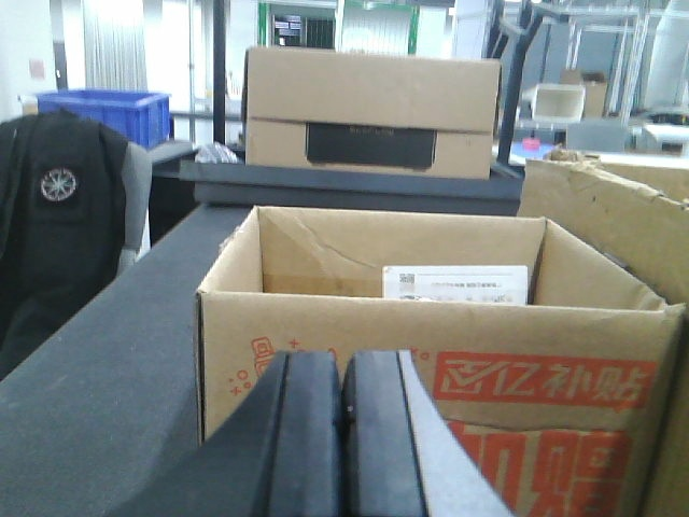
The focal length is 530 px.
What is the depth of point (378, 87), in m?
0.97
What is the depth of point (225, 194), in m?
0.98
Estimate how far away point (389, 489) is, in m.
0.07
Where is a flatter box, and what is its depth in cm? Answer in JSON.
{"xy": [549, 387], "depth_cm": 23.4}
